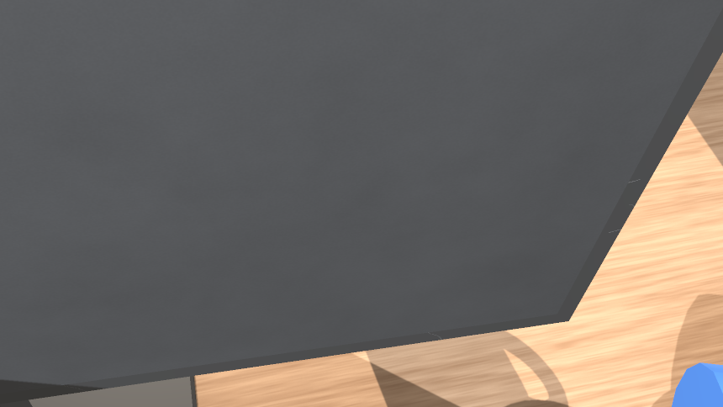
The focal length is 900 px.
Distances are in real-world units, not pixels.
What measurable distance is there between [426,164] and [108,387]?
0.613 ft

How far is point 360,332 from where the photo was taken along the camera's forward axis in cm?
39.5

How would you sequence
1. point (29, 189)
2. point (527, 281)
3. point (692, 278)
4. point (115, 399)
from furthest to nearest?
1. point (692, 278)
2. point (115, 399)
3. point (527, 281)
4. point (29, 189)

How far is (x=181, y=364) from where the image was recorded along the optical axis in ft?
1.27

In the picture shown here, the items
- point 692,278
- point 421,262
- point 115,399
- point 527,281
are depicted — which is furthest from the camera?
point 692,278

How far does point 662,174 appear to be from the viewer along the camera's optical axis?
25.44 inches

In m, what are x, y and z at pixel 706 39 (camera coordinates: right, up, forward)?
(0.104, 0.050, 0.272)

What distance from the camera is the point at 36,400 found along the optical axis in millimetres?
509

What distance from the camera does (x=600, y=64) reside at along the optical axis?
0.892ft

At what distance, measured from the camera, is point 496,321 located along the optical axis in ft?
1.35

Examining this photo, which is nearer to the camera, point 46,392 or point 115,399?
point 46,392

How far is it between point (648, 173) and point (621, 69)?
0.07 m

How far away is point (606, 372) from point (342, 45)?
1.238 ft

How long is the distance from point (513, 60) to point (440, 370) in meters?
0.32

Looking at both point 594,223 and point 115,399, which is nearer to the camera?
point 594,223

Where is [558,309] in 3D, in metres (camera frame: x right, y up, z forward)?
(0.091, -0.049, 0.415)

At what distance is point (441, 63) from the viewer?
258 millimetres

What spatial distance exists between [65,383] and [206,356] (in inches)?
2.33

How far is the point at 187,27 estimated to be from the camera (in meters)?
0.23

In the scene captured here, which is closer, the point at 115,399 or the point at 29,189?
the point at 29,189

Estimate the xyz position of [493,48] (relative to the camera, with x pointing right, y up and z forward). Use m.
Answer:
(0.038, 0.044, 0.257)

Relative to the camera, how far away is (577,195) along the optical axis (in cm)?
33.3

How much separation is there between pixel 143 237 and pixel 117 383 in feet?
0.38
